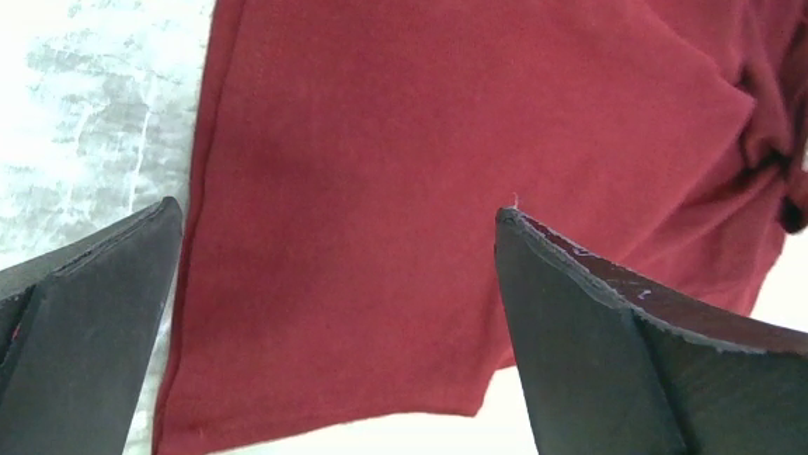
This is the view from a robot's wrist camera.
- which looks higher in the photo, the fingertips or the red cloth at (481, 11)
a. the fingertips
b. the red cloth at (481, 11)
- b
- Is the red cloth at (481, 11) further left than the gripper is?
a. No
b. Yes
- a
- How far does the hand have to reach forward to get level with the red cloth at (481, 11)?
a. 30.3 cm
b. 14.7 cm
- b
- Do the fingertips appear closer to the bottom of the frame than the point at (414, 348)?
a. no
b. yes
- a
